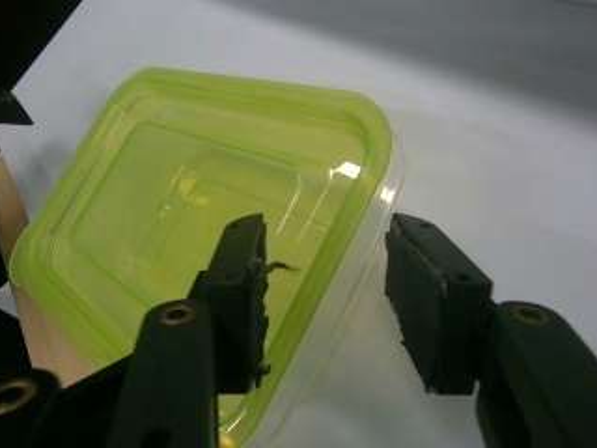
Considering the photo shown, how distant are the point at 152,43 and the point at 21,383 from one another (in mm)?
294

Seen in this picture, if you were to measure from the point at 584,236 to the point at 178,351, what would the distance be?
0.12 metres

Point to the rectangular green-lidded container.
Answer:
(206, 243)

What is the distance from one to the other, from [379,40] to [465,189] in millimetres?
89

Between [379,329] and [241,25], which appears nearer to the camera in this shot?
[379,329]

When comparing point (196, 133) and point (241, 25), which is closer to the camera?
point (196, 133)

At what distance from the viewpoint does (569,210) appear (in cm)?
12.6

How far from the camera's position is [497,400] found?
0.07 meters

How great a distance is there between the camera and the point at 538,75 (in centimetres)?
14.6

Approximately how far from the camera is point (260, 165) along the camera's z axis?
0.640 feet

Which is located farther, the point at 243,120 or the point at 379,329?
the point at 243,120

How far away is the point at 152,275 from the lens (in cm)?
20.5

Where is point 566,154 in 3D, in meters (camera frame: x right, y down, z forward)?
(0.087, -0.023, 0.132)

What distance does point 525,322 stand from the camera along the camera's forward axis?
0.07 m

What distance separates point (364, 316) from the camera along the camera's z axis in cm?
14.5

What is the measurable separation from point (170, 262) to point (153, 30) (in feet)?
0.65

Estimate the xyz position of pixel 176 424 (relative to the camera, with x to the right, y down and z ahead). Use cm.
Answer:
(-1.5, 2.5, 4.9)

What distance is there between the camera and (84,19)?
1.245 ft
